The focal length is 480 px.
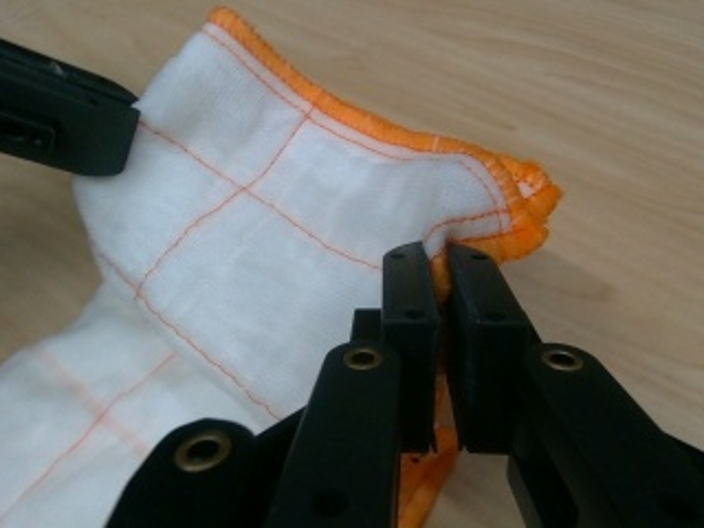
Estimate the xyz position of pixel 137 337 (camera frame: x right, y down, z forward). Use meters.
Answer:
(-0.075, 0.026, 0.173)

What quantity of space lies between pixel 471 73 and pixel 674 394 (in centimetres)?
18.0

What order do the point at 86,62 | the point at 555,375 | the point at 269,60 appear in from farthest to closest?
the point at 86,62
the point at 269,60
the point at 555,375

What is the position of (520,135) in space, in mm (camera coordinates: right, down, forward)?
(79, -60, 218)

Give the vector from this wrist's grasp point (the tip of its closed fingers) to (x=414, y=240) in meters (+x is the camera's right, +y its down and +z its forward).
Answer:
(-0.001, -0.014, 0.010)

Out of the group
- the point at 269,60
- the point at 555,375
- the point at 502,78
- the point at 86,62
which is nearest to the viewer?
the point at 555,375

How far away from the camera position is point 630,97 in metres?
0.22

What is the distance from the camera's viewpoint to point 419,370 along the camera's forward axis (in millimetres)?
76

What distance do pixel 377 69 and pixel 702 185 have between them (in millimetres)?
168

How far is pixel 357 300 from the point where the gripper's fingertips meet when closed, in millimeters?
19

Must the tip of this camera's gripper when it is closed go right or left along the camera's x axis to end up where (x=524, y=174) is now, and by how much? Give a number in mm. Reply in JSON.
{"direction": "right", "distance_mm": 29}

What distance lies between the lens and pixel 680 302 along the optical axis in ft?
0.53

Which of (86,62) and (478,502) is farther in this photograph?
(86,62)

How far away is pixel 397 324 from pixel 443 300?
2.5 centimetres

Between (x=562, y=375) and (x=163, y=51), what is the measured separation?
0.30m

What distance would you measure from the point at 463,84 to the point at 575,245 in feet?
0.36

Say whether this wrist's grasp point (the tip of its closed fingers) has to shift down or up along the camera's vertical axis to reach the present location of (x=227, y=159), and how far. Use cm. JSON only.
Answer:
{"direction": "up", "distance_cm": 4.1}

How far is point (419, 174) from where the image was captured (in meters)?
0.12

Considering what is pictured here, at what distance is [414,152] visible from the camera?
0.13 meters

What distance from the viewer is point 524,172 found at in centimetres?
12.4

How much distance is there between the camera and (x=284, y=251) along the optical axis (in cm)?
13.6

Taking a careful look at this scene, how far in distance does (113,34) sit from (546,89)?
0.883ft

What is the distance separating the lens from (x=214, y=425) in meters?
0.06

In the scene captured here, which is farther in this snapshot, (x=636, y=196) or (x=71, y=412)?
(x=636, y=196)

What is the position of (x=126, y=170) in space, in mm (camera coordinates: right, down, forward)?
(-68, -28, 149)

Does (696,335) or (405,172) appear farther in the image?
(696,335)

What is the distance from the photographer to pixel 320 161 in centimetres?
14.2
